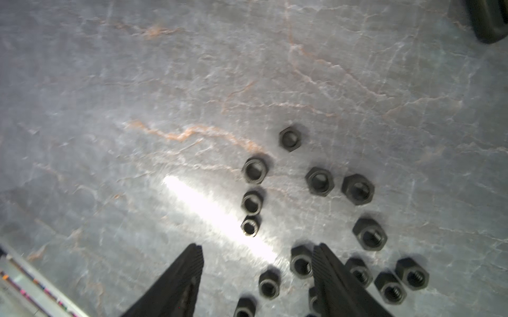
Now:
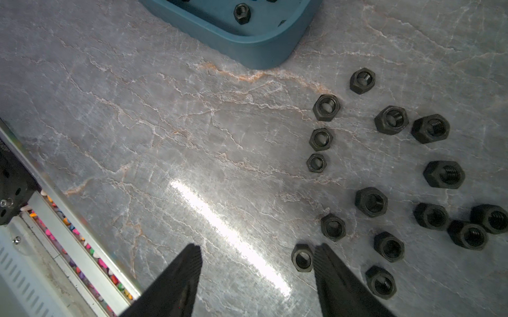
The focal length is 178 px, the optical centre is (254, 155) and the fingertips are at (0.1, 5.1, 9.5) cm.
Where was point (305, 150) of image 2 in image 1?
[240, 211]
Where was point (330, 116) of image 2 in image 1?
[259, 180]
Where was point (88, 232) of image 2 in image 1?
[58, 291]
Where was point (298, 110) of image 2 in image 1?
[230, 170]
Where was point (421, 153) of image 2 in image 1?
[351, 210]
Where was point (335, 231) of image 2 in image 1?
[270, 292]
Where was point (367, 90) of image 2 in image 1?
[295, 148]
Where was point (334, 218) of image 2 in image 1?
[268, 281]
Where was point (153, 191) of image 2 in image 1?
[106, 254]
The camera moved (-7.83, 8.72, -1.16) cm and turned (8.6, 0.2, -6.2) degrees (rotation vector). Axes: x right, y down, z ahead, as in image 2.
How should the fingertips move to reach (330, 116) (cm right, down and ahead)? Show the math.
Match in image 1: (259, 180)
Lens distortion: small
With the camera's turn undone = (259, 180) rotated by (-8.6, -0.2, 6.2) degrees = (254, 208)
Disparity in y = 208 - 116 = 92 px
Pixels from centre = 208 - 155 = 53 px
Depth = (focal length * move down - pixels from centre * move ahead) / disparity = (178 * 8.72 - 53 * (-1.16)) / 92 = (1552.16 - (-61.48)) / 92 = 1613.64 / 92 = 17.5 cm
Right of the camera: about 7.5 cm
Down from the camera: about -3.5 cm
Offset = (right, down, depth) - fingertips = (7.5, -3.5, 17.5) - (0.1, 5.1, 9.5) = (7.4, -8.6, 8.0) cm
Would closing now pinch that exact spot? no
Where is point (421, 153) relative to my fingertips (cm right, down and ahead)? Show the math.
Match in image 1: (351, 210)
Lens distortion: small
With the camera's turn undone = (351, 210) rotated by (-8.6, -0.2, 6.2) degrees = (348, 252)
Disparity in y = 252 - 153 = 99 px
Pixels from centre = 252 - 155 = 97 px
Depth = (focal length * move down - pixels from centre * move ahead) / disparity = (178 * 8.72 - 97 * (-1.16)) / 99 = (1552.16 - (-112.52)) / 99 = 1664.68 / 99 = 16.8 cm
Right of the camera = (x - centre x) * depth / focal length = (421 - 254) * 16.8 / 178 = 15.8 cm
Down from the camera = (y - centre y) * depth / focal length = (153 - 155) * 16.8 / 178 = -0.2 cm
Offset = (right, down, depth) - fingertips = (15.8, -0.2, 16.8) - (0.1, 5.1, 9.5) = (15.7, -5.3, 7.3) cm
Would closing now pinch that exact spot? no
